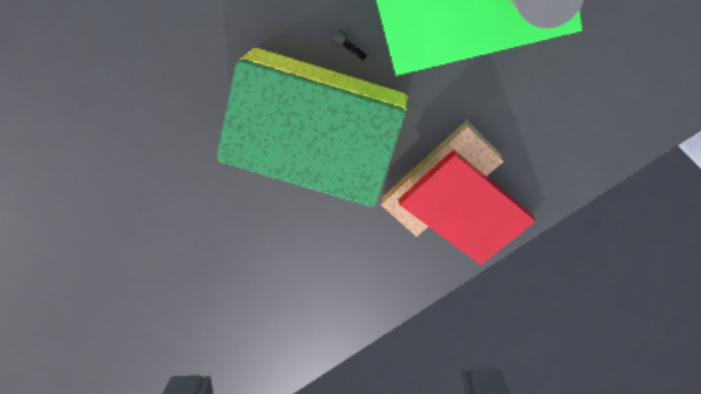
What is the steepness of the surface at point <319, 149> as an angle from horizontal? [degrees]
around 0°
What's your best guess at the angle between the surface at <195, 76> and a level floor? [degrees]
around 0°
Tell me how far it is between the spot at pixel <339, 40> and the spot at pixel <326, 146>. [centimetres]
around 6.6 cm
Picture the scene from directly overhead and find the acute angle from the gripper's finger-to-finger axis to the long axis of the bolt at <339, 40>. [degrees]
around 38°
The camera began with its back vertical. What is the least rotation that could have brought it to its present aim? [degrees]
around 63°
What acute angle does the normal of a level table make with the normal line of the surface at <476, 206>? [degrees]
around 15°
